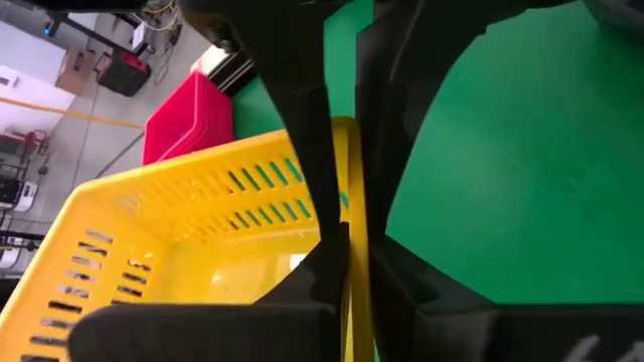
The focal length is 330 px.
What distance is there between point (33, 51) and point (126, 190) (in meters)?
5.749

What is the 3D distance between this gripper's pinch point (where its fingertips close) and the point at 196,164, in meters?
0.087

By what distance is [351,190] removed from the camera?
0.100 metres

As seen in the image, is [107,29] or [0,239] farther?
[107,29]

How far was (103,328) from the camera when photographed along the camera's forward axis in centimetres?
3.6

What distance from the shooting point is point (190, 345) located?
37 millimetres

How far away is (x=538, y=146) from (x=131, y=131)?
13.609 feet

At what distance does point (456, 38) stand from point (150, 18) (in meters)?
5.134

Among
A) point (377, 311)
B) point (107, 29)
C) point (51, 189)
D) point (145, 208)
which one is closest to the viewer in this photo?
point (377, 311)

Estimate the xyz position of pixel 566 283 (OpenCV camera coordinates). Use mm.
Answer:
(144, 59, 192)

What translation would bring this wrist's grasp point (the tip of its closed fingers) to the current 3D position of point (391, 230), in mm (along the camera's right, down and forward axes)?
(47, 20, 167)

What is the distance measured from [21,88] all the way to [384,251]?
606.8 cm

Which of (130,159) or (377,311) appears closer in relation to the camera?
(377,311)

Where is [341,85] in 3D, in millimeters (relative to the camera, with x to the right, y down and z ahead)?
(19, -112, 370)

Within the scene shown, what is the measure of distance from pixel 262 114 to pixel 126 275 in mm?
310

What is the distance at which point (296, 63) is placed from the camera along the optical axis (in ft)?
0.257

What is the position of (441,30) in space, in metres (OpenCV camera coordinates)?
(0.028, -0.037, 0.077)

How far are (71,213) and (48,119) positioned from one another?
628.7 cm

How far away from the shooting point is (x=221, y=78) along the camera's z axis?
1.772 ft

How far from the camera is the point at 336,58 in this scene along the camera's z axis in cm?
38.8

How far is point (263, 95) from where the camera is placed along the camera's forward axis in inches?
18.39

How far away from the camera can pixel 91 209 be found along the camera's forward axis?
177 millimetres

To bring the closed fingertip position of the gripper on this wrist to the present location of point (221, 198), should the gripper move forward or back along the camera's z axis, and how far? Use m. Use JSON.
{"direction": "forward", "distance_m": 0.059}

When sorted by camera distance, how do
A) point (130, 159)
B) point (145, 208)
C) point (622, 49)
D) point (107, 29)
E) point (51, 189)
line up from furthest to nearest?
point (51, 189) > point (107, 29) > point (130, 159) > point (622, 49) > point (145, 208)

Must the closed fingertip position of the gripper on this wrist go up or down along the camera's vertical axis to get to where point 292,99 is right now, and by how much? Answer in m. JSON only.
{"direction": "up", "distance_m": 0.041}

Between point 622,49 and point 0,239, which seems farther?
point 0,239

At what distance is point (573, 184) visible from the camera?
0.204 meters
